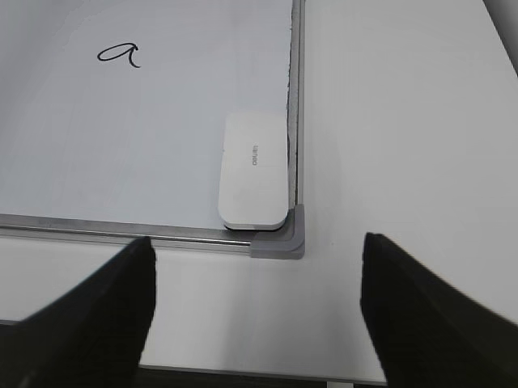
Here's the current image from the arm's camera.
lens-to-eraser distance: 35.8 cm.
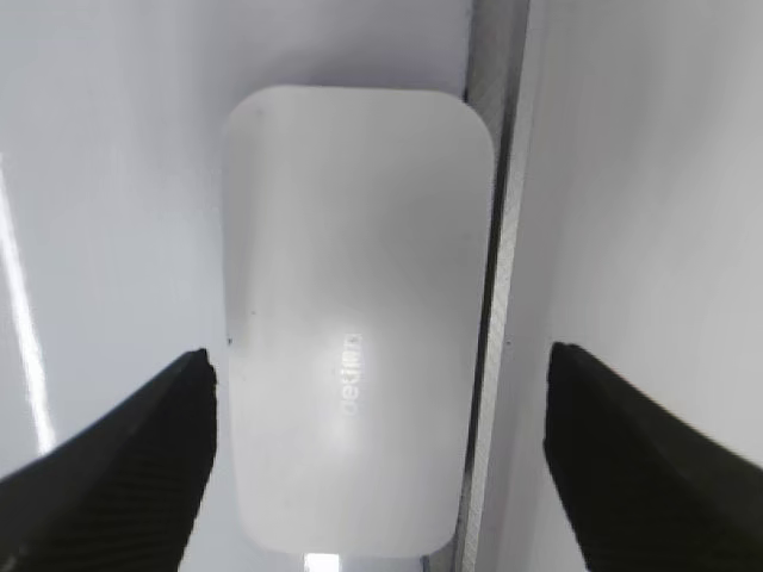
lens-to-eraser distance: 14.5 cm.
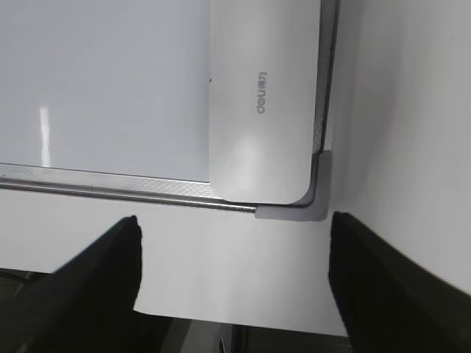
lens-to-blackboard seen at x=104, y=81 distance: 25.1 cm.
